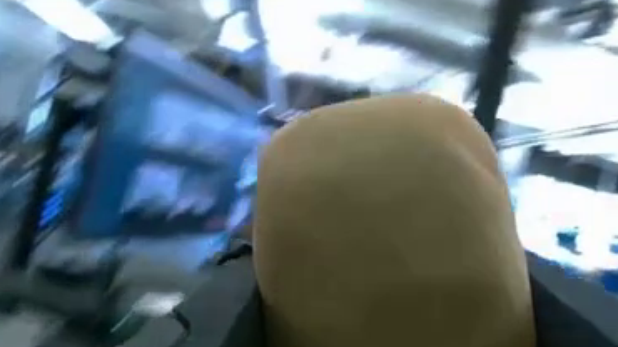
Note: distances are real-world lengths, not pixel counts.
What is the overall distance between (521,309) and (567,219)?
5.146 m

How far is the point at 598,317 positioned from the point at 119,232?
1.117m

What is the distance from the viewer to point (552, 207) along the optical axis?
477.2cm

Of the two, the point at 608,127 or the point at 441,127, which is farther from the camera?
the point at 608,127

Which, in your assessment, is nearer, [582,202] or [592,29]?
[592,29]

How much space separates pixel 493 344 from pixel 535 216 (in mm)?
5217

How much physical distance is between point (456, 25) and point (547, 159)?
5.553 feet

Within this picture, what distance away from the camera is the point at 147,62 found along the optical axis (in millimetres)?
1092

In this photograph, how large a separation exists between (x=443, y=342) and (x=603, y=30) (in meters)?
4.048

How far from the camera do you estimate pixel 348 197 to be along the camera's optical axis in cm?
8.2

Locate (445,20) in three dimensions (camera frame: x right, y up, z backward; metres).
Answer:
(1.009, 1.130, -3.933)

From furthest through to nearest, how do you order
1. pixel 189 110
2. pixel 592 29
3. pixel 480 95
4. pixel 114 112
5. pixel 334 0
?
pixel 334 0, pixel 592 29, pixel 189 110, pixel 114 112, pixel 480 95

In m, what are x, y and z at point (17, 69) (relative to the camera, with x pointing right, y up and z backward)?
(-2.441, 0.877, -4.660)

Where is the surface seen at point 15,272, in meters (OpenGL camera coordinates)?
(-0.613, -0.209, -1.167)

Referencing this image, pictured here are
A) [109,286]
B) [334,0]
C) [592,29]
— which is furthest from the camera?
[334,0]

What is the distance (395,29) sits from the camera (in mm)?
4143

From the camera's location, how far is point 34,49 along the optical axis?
4.716 meters

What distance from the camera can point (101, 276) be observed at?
1.124m

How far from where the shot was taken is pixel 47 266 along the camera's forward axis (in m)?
1.145

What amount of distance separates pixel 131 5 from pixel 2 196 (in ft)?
6.393

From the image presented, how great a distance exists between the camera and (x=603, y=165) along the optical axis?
4532 mm

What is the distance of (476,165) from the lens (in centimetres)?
8.3

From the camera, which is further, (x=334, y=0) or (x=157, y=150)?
(x=334, y=0)
